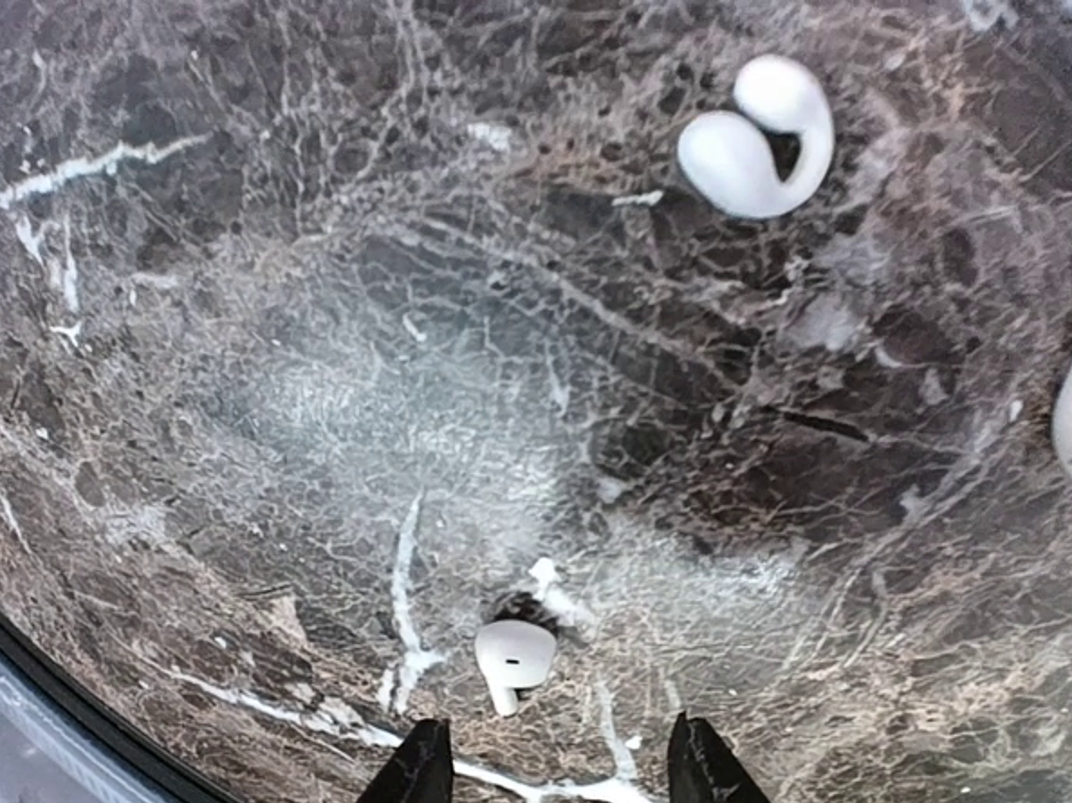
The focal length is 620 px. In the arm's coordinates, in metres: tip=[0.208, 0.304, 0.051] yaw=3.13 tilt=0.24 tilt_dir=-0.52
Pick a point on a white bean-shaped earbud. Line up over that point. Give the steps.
White bean-shaped earbud: pixel (722, 152)
Where the gripper would land: (600, 613)
Offset right in the picture ≈ 0.021 m
Offset up in the picture ≈ 0.092 m
Picture right, in the arm's axes = (cos(yaw), sin(yaw)) = (cos(3.13), sin(3.13)) = (-1.000, 0.012)
Picture up, in the arm's axes = (-sin(yaw), cos(yaw)) = (-0.012, -1.000)
Move = offset right × picture right + offset up × picture up = 0.021 × (-1.000, 0.012) + 0.092 × (-0.012, -1.000) = (-0.022, -0.092) m
Target = tip + move = (0.208, 0.304) + (-0.022, -0.092) = (0.186, 0.212) m
Length of the move = √((-0.022)² + (-0.092)²) = 0.095 m
Lined up before moving (within 0.02 m)? 0.095 ≥ 0.02, so no
